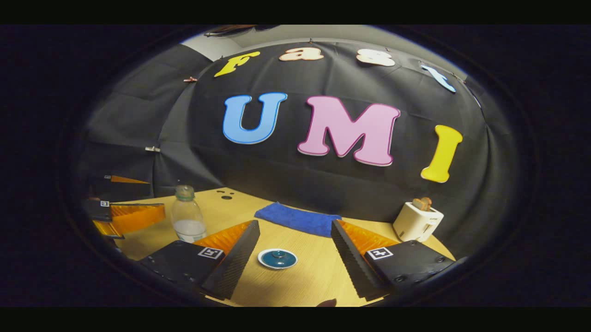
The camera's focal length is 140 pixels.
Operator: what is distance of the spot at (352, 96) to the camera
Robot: 17 inches
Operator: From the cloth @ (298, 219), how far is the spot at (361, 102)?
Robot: 23 inches
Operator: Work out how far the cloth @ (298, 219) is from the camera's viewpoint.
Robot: 21 inches
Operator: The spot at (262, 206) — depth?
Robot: 24 inches
